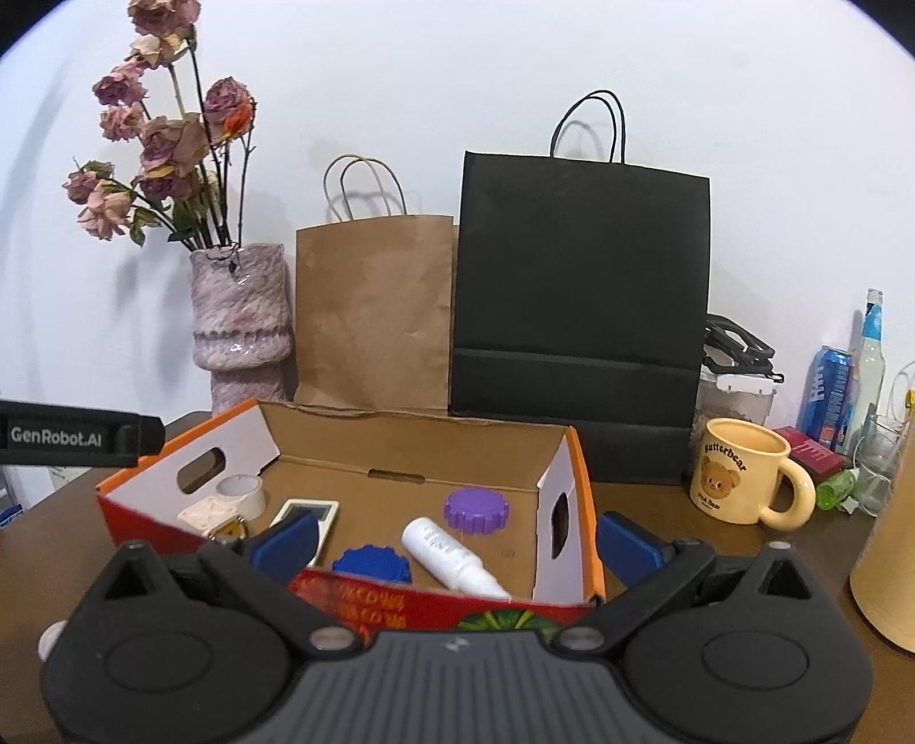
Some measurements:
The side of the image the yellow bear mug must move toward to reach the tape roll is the left.
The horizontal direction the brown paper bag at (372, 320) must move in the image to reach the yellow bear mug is right.
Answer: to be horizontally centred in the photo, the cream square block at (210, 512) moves right.
